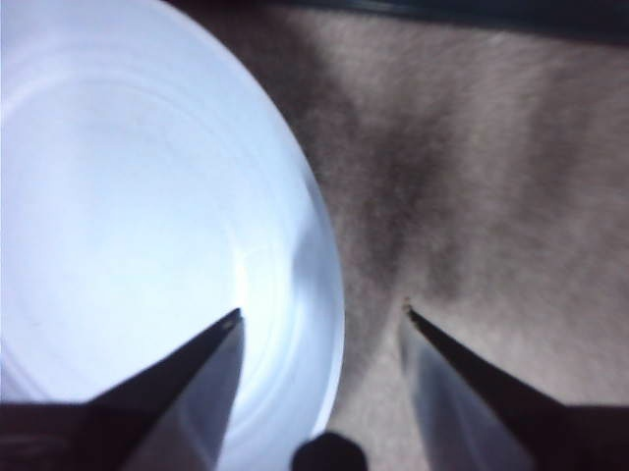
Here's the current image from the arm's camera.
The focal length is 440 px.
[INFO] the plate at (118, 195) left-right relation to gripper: Left.
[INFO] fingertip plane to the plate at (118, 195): 6 cm.
